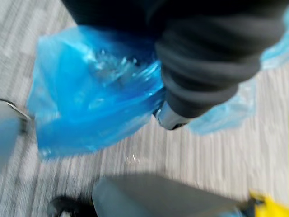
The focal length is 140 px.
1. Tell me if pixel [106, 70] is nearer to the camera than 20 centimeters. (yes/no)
Yes
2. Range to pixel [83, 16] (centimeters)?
Approximately 8.3 centimeters
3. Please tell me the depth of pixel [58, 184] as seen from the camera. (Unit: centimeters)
Approximately 45.7 centimeters
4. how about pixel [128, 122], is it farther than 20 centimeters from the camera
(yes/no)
No
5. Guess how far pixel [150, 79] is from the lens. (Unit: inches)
Approximately 4.2 inches
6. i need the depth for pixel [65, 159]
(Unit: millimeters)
Approximately 469 millimeters
